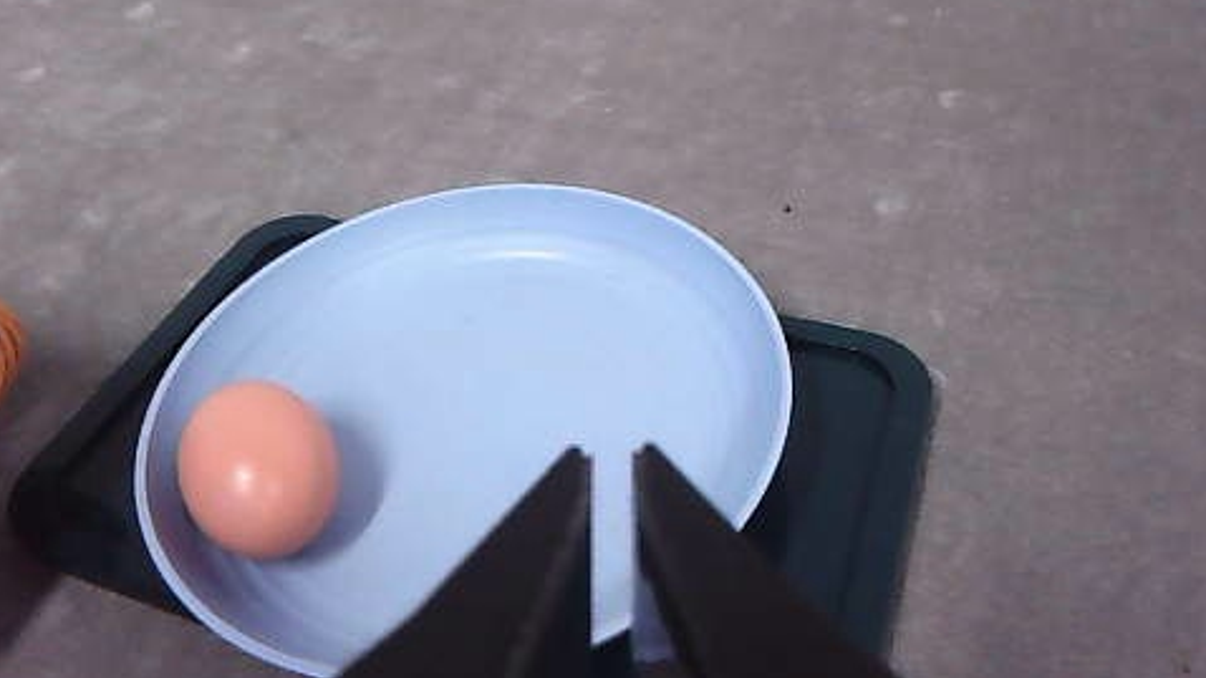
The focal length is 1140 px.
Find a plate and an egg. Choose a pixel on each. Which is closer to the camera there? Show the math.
Plate: at (470, 333), depth ≈ 40.1 cm
Egg: at (258, 454), depth ≈ 32.1 cm
Depths: 32.1 < 40.1
Answer: egg
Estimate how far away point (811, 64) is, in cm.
54.6
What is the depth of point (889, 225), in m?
0.451
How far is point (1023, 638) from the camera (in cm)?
31.3
